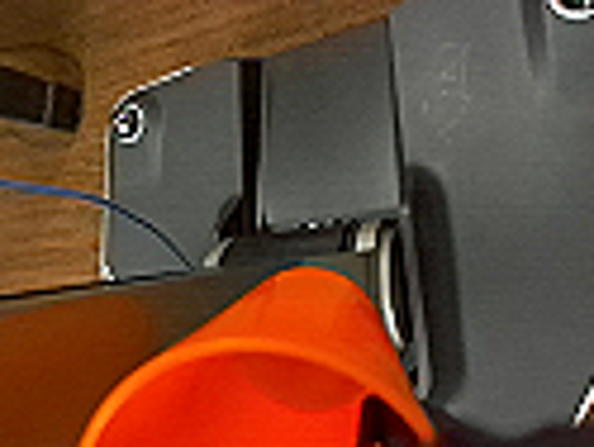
Please tell me the depth of point [301, 178] as seen from the camera. (Unit: centimeters) Tell me briefly. -> Its depth is about 51.3 cm.
I need to know: is the spot near [510, 178] over 85 cm from the camera? Yes or no? -> no
Give me the depth of point [159, 130]. (Unit: centimeters) Tell me briefly. -> Estimated at 58.7 cm.
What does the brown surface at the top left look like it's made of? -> Wood, or something with a wood-grain finish.
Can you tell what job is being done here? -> It isn't clear what the task is; the view just shows an orange curved part in front of dark grey flat pieces on a wood-look surface.
Straight-line distance, the spot near [510, 178] to point [258, 397] (centimeters)? Tell me briefly. -> Around 30.4 cm, point to point.
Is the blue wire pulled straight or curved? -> The blue wire is curved, bending down toward the dark edge below it.
